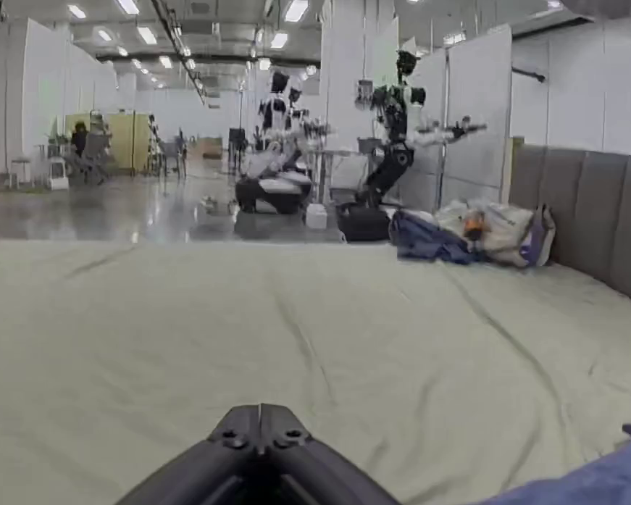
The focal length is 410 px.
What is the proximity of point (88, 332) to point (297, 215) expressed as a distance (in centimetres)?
391.6

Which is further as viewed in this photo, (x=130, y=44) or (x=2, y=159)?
(x=130, y=44)

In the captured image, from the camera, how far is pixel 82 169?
587.8 cm

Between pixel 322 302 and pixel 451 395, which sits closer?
pixel 451 395

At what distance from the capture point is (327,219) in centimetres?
402.8

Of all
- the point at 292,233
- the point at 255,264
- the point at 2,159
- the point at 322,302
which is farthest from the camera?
the point at 2,159

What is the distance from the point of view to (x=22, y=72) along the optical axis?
203.51 inches

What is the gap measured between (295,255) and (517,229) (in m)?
0.66

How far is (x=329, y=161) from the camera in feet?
15.56

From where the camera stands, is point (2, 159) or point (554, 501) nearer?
point (554, 501)

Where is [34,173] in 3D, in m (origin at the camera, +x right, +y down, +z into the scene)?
(-4.522, -1.264, 5.522)

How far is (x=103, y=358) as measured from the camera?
49.7 cm

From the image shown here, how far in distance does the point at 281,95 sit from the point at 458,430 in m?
4.67

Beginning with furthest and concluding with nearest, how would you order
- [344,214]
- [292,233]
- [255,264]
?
[292,233]
[344,214]
[255,264]

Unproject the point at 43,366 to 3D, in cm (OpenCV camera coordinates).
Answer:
(-35.2, 15.7, 44.8)

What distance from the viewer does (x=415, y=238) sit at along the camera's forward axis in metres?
1.24

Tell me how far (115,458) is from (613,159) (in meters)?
1.23

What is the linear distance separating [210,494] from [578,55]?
9796 millimetres

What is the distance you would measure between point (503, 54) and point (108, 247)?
298.3cm

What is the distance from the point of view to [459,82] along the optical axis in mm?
3340

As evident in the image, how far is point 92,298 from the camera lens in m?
0.69

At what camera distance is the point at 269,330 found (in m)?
0.65

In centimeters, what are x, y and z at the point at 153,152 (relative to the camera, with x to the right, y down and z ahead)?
(-297.6, -185.4, 704.2)
